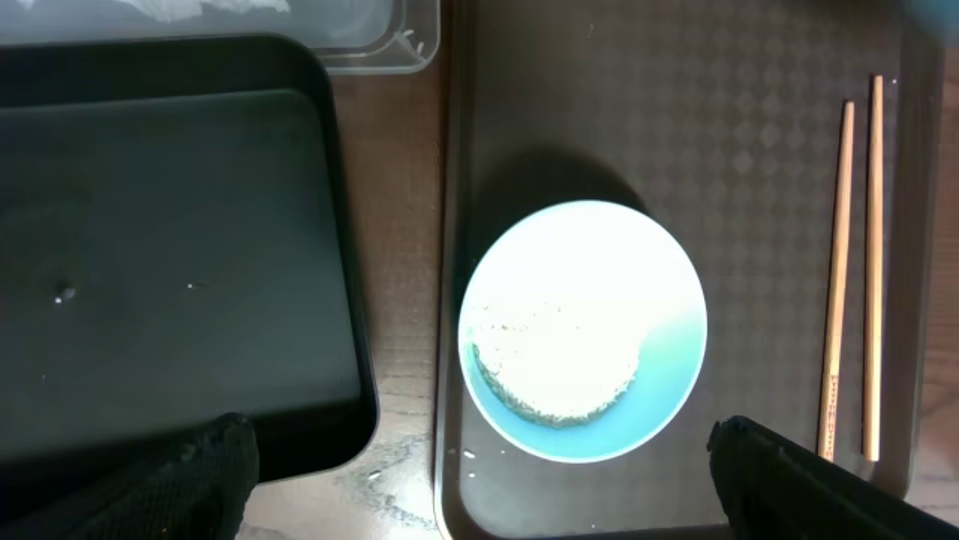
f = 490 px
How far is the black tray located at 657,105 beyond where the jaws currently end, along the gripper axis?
21.8 cm
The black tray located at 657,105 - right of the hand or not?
yes
